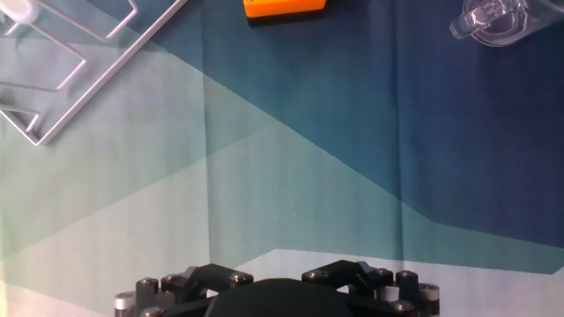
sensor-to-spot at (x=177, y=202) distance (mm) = 426
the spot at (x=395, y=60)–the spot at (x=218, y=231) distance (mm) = 265
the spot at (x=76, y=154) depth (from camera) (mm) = 422
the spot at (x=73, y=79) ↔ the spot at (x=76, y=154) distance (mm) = 79
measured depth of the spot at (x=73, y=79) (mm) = 420
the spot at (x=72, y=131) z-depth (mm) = 422
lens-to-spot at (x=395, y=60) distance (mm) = 430
